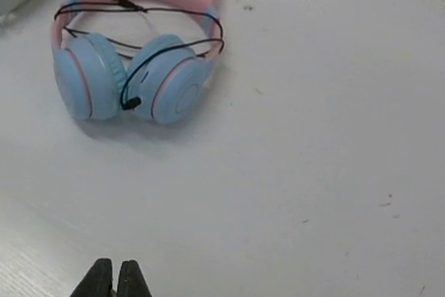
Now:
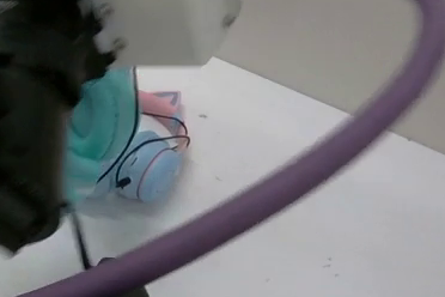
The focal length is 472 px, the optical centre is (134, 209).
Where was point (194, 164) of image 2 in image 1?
[230, 73]
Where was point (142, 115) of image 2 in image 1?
[170, 12]
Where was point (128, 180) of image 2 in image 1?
[138, 100]
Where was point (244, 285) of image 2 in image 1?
[277, 227]
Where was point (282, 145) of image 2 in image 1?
[347, 44]
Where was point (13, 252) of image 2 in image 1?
moved
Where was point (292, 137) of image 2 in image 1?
[362, 32]
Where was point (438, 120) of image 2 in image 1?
out of view
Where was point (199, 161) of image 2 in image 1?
[236, 68]
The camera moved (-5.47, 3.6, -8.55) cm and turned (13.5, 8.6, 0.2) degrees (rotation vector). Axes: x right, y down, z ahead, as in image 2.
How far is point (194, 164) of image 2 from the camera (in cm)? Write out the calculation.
Same point in image 1: (230, 73)
Lens distortion: small
Corrected for the turn = (230, 73) rotated by (-13.5, -8.6, -0.2) degrees = (155, 189)
Shift in x = 155 - 194 = -39 px
Pixels from centre = 155 - 134 = 21 px
Depth = (focal length * move right - pixels from centre * move ahead) / shift = (472 * (-5.47) - 21 * (-8.55)) / (-39) = (-2581.84 - (-179.55)) / (-39) = -2402.29 / (-39) = 61.6 cm
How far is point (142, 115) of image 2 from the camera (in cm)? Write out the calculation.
Same point in image 1: (170, 12)
Lens distortion: small
Corrected for the turn = (170, 12) rotated by (-13.5, -8.6, -0.2) degrees = (98, 133)
Shift in x = 98 - 142 = -44 px
Pixels from centre = 98 - 134 = -36 px
Depth = (focal length * move right - pixels from centre * move ahead) / shift = (472 * (-5.47) - (-36) * (-8.55)) / (-44) = (-2581.84 - 307.8) / (-44) = -2889.64 / (-44) = 65.7 cm
